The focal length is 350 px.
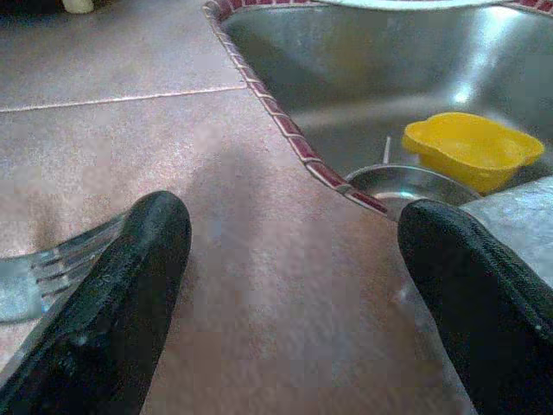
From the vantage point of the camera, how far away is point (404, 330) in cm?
9.6

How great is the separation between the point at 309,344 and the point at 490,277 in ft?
0.163

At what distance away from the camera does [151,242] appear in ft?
0.247

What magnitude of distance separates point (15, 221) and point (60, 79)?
10.4 centimetres

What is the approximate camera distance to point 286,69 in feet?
1.241

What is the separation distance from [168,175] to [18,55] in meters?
0.143

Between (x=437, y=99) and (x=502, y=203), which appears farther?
(x=437, y=99)

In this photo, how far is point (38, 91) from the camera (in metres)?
0.176

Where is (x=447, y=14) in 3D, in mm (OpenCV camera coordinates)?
(197, -229, 405)

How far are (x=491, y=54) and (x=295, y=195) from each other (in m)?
0.448

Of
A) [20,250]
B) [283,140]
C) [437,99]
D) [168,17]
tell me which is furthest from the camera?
[437,99]

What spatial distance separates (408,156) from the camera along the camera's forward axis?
0.404 meters

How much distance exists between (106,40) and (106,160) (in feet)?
0.428

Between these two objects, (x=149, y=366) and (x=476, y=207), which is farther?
(x=476, y=207)

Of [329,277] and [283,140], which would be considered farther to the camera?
[283,140]

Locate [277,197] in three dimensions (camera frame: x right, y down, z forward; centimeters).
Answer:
(-0.1, -0.4, 13.8)

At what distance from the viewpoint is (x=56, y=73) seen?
19.0 centimetres

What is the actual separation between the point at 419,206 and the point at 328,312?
40mm

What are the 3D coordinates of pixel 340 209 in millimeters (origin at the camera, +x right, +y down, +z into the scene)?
(23, 0, 132)

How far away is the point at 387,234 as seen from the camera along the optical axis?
12.1cm

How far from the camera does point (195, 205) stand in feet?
0.429

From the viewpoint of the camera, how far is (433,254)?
8.7cm

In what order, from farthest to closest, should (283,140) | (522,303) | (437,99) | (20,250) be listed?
(437,99) > (283,140) > (20,250) > (522,303)
